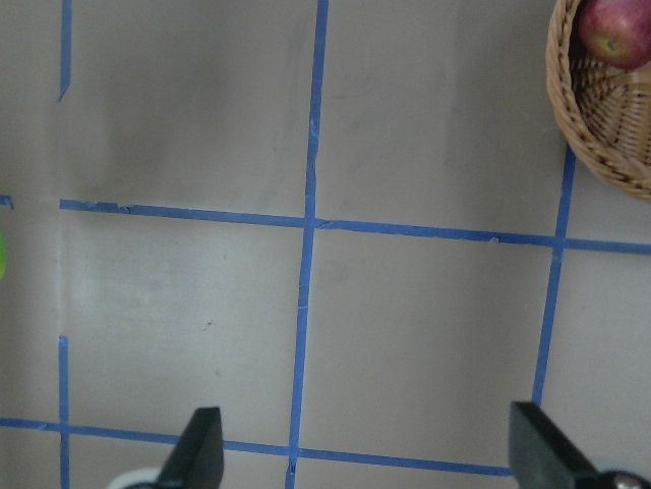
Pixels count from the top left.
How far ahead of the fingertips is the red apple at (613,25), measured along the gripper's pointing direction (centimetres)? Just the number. 20.7
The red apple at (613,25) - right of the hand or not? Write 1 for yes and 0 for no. 1
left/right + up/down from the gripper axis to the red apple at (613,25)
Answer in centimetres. right 19.7 and up 19.6
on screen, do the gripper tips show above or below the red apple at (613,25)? below
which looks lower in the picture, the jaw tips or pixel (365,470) pixel (365,470)
